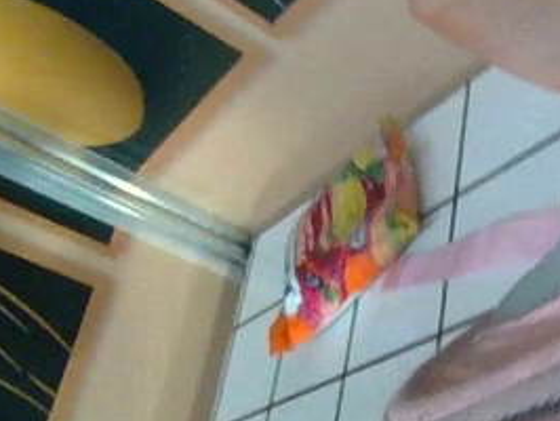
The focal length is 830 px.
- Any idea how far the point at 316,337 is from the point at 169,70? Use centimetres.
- 25.3cm
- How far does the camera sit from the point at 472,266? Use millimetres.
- 482mm
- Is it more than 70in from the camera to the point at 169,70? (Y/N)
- N
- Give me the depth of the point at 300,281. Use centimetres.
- 59.9cm
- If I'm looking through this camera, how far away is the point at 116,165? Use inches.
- 33.1in
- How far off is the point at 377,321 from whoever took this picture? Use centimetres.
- 54.8cm
